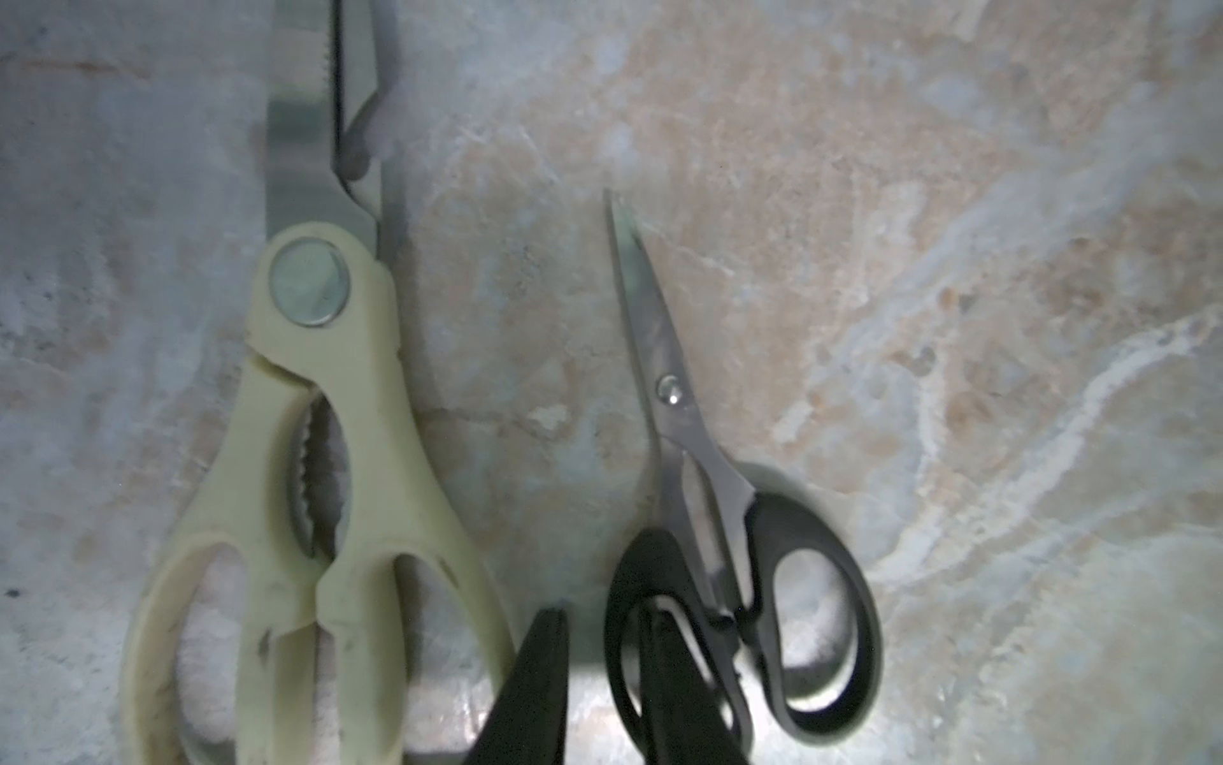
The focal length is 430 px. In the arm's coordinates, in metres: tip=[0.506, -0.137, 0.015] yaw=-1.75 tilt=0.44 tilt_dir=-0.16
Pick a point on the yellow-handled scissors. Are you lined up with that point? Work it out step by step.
Yellow-handled scissors: pixel (325, 317)
Going straight down, the gripper lands at: (603, 632)
Error right in the picture ≈ -0.054 m
Error up in the picture ≈ 0.064 m
Picture right, in the arm's axes = (cos(yaw), sin(yaw)) = (cos(-1.75), sin(-1.75)) = (-0.178, -0.984)
Picture up, in the arm's axes = (-sin(yaw), cos(yaw)) = (0.984, -0.178)
Move = error right × picture right + error up × picture up = -0.054 × (-0.178, -0.984) + 0.064 × (0.984, -0.178) = (0.073, 0.042) m
Target = tip + move = (0.506, -0.137) + (0.073, 0.042) = (0.579, -0.095) m
Distance to move = √(0.073² + 0.042²) = 0.084 m
Lined up (within 0.02 m)? 0.084 ≥ 0.02, so no
